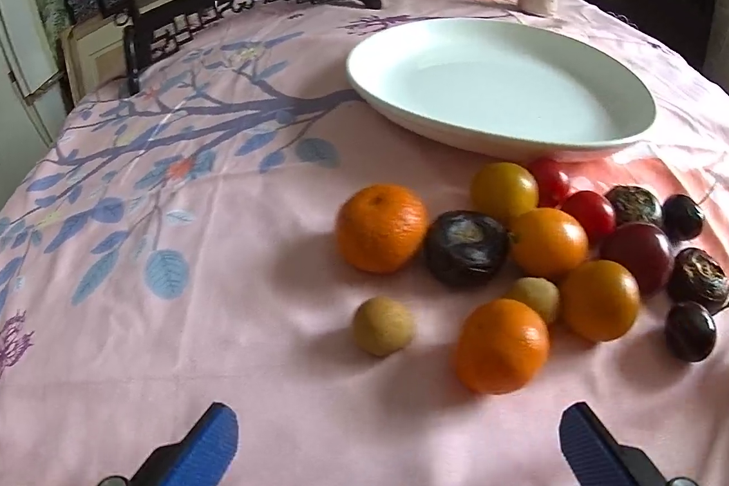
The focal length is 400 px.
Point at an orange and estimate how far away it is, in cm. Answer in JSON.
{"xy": [380, 227], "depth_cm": 17.4}
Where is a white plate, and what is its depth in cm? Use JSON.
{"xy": [494, 87], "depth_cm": 29.5}
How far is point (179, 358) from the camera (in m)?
0.168
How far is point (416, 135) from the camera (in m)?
0.261
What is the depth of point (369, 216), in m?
0.175
